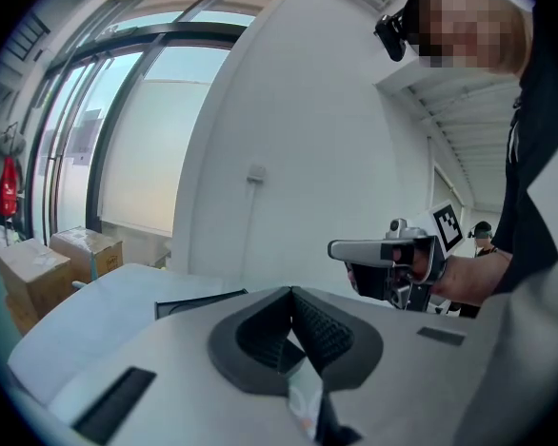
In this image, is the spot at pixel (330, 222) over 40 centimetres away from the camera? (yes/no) Yes.
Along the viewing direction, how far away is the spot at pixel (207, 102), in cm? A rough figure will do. Around 58 centimetres.
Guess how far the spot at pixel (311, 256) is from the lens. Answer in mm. Around 871 millimetres.
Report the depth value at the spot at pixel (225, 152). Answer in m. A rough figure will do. Around 0.67 metres.
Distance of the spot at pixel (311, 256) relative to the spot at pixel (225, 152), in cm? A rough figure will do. Around 77 centimetres.
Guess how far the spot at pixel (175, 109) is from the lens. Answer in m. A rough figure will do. Around 0.80 metres.
